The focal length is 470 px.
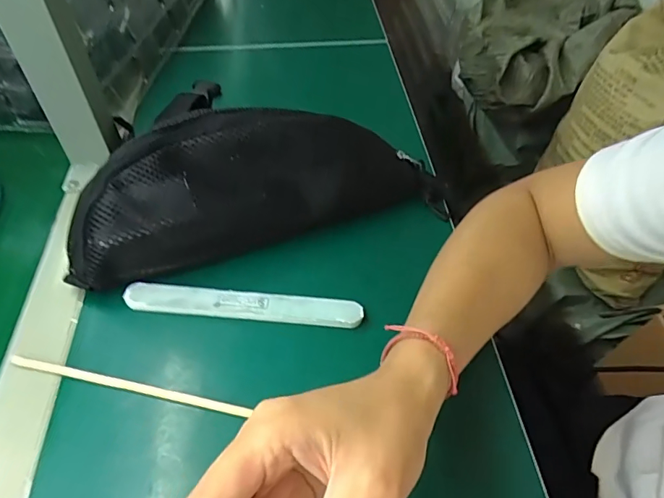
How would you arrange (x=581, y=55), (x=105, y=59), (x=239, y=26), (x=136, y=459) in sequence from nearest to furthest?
(x=136, y=459) < (x=105, y=59) < (x=239, y=26) < (x=581, y=55)

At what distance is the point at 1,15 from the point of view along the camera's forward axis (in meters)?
0.345

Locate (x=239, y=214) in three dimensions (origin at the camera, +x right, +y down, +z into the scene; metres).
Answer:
(-0.071, -0.027, 0.367)

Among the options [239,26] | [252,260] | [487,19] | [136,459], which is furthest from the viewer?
[487,19]

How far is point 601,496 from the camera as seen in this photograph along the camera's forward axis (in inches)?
15.77

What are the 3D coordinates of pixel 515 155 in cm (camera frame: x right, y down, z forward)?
(48.3, -24.5, 124.6)

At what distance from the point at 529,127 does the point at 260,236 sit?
96.7 cm

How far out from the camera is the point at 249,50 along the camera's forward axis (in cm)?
60.0

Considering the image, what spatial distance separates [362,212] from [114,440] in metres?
0.241

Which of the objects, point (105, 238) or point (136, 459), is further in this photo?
point (105, 238)

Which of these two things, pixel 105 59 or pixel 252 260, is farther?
pixel 105 59

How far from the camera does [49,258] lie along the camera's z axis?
361 millimetres

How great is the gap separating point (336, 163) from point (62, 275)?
22.5 cm

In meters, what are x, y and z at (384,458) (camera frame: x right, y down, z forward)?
(0.021, 0.083, 0.187)

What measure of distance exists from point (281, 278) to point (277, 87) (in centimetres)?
36.6

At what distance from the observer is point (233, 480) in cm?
17.8

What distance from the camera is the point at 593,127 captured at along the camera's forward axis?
0.925m

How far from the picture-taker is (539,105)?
3.462 ft

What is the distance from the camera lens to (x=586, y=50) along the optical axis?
1003 mm

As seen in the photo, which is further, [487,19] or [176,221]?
[487,19]

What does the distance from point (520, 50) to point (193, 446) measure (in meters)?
1.077

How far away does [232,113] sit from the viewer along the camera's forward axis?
35.2 centimetres

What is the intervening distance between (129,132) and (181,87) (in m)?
0.162
